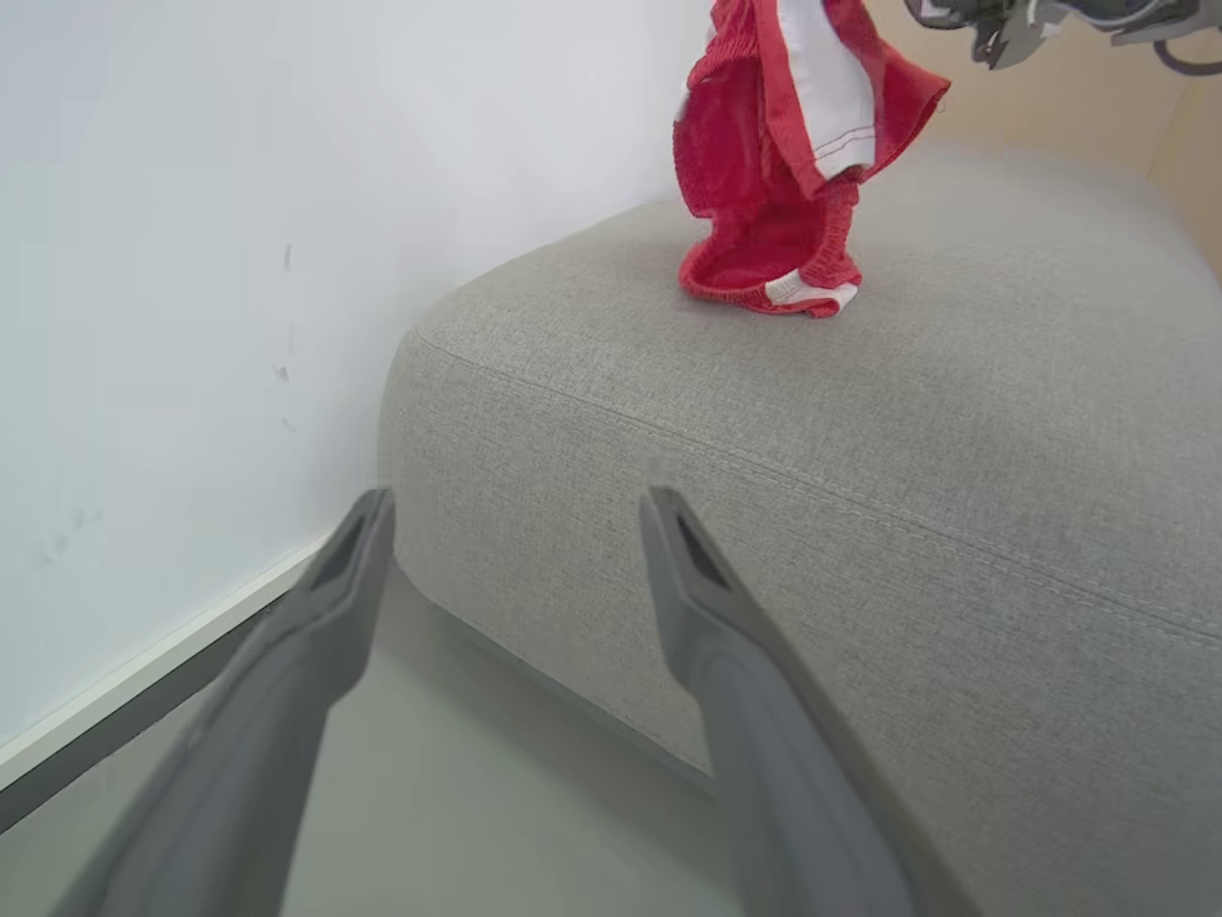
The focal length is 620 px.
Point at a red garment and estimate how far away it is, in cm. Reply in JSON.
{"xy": [782, 164], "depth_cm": 33.2}
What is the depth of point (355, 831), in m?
0.464
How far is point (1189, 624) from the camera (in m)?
0.234
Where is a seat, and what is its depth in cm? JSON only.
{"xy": [910, 446], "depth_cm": 29.3}
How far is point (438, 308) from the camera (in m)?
0.452
